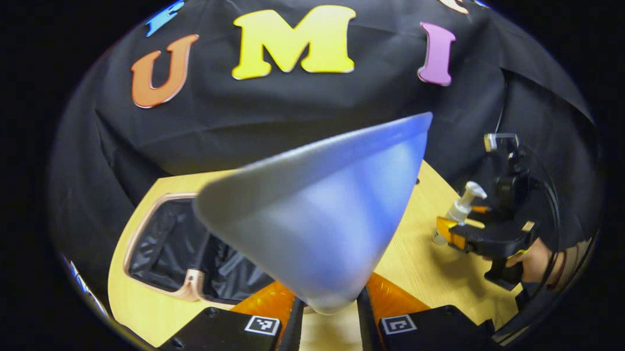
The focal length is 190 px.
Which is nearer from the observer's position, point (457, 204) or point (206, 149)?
point (457, 204)

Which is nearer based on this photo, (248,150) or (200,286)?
(200,286)

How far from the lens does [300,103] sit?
19.70 inches

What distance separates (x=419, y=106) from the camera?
50.6 cm

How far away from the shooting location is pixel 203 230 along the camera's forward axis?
33.6 centimetres

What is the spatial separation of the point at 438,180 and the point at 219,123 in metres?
0.748

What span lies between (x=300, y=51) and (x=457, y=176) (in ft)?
2.824

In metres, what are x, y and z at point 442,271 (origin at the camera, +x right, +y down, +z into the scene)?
(0.270, 0.227, 0.272)

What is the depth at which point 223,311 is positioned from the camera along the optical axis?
0.061m

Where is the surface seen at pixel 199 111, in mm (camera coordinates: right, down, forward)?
(-361, -237, 478)

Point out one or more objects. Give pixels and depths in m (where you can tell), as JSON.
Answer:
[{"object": "open suitcase", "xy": [192, 286], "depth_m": 0.217}, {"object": "wooden table", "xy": [424, 265], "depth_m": 0.293}, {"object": "blue tube", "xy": [324, 213]}]

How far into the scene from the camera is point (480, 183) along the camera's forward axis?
0.609 meters

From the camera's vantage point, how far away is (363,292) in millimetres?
95

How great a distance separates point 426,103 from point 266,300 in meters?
0.685

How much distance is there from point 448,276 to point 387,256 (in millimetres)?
155

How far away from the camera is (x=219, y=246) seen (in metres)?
0.329

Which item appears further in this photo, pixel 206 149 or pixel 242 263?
pixel 206 149

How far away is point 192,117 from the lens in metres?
0.485
